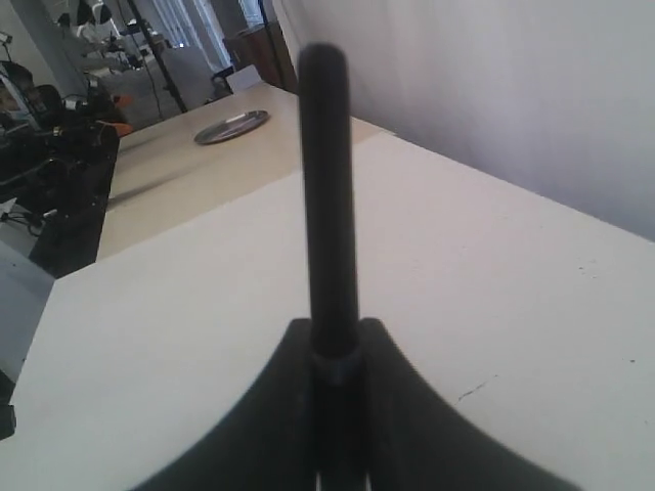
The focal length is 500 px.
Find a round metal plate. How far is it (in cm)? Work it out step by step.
Position in the image: (232, 127)
Endpoints: (195, 142), (268, 114)
Span in pixels = sqrt((268 - 195)**2 + (142 - 114)**2) = 78 px
Actual span ~ 27.6 cm
Distance from the camera = focal length * actual span / span in pixels = 500 * 27.6 / 78 = 176.9 cm
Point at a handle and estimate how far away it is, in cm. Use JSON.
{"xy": [328, 184], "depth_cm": 9.2}
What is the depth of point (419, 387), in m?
0.086
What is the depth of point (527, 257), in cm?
59.1
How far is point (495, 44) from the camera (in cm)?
80.1
